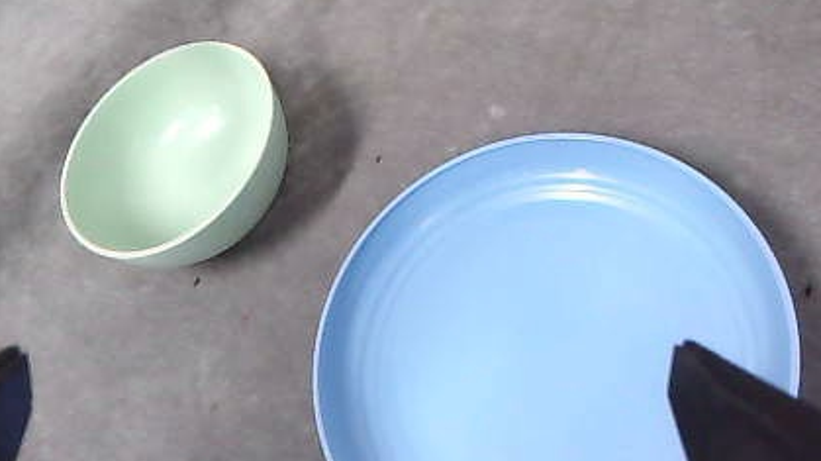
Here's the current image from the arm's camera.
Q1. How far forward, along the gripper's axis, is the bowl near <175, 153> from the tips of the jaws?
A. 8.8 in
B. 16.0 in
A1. B.

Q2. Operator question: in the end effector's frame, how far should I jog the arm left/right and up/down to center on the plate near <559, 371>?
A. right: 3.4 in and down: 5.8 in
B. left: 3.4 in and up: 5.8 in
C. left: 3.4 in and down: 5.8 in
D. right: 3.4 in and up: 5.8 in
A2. A.

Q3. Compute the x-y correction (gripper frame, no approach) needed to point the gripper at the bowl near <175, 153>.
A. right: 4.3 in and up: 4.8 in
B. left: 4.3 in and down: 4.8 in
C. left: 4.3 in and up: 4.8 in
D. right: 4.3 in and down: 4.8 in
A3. B.

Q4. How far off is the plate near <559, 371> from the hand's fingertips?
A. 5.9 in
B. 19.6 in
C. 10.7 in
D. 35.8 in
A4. C.

